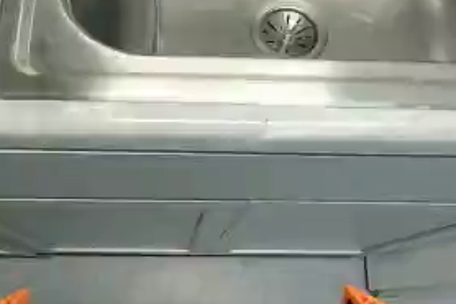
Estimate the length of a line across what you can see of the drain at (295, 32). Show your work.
Physical span ≈ 9.4 cm
Edge pixels: (255, 32), (319, 32)
Span in pixels = 319 − 255 = 64 px
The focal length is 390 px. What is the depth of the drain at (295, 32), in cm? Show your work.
Depth = focal length × physical span ÷ span in pixels = 390 × 9.4 ÷ 64 = 57.3 cm
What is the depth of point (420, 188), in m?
0.411
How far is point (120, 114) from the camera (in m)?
0.307
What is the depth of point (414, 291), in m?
0.955
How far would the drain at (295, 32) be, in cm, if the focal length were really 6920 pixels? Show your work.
Depth = focal length × physical span ÷ span in pixels = 6920 × 9.4 ÷ 64 = 1016.4 cm
